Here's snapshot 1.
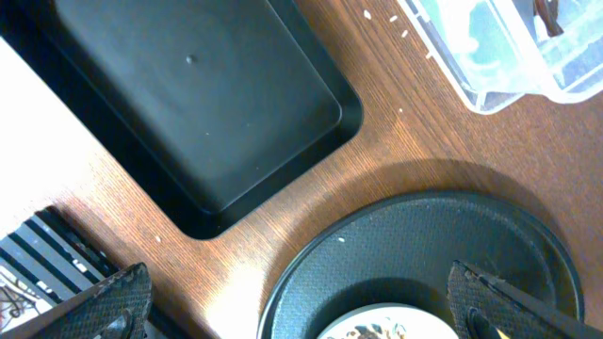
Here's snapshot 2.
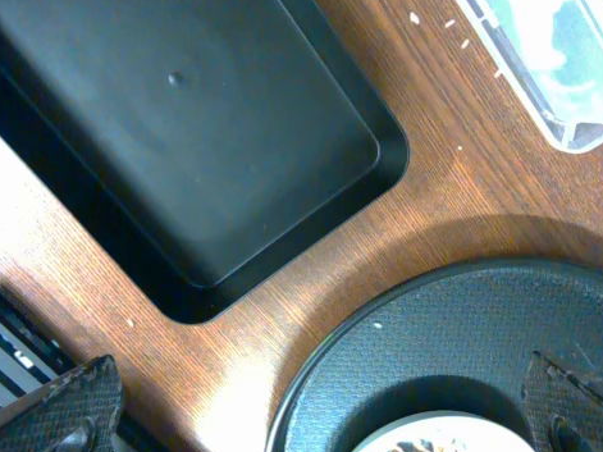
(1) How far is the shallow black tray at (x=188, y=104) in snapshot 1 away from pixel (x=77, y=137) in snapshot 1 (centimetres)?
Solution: 10.8 cm.
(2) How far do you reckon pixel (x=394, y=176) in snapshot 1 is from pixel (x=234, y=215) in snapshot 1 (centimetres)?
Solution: 16.4 cm.
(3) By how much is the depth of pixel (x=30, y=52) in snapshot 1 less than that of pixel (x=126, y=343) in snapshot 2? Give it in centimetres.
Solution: 7.5 cm.
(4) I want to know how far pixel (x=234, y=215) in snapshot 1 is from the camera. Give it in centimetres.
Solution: 29.2 cm.
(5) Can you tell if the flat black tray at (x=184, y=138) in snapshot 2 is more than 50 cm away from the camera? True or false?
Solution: False.
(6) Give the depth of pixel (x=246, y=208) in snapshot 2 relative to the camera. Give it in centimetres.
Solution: 29.7 cm.
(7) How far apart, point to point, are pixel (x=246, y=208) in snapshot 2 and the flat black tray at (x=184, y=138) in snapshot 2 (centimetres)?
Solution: 6.2 cm.
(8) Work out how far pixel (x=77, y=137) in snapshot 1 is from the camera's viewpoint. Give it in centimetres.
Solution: 28.1 cm.
